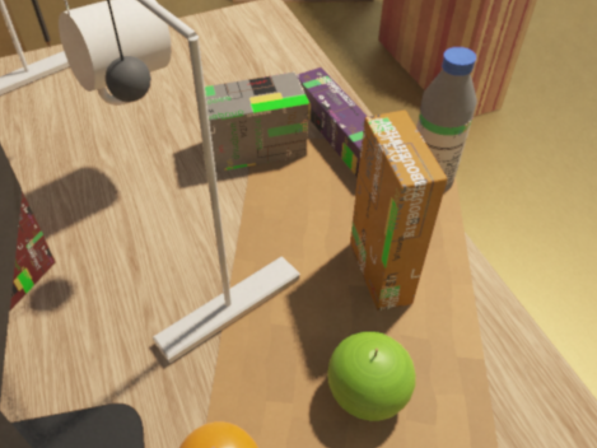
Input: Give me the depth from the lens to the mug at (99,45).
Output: Around 55.5 centimeters.
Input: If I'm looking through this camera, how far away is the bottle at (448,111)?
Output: Around 62.3 centimeters.
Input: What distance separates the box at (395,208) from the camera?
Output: Around 49.7 centimeters.
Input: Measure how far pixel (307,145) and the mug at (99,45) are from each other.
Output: Around 28.4 centimeters.
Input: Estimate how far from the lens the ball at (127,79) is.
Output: Around 49.1 centimeters.
